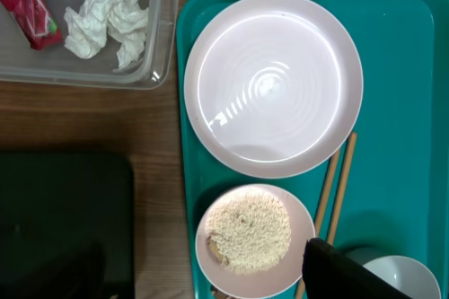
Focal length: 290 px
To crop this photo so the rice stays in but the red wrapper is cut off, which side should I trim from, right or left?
left

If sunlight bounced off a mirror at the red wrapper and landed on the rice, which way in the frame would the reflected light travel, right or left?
right

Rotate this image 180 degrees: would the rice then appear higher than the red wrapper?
yes

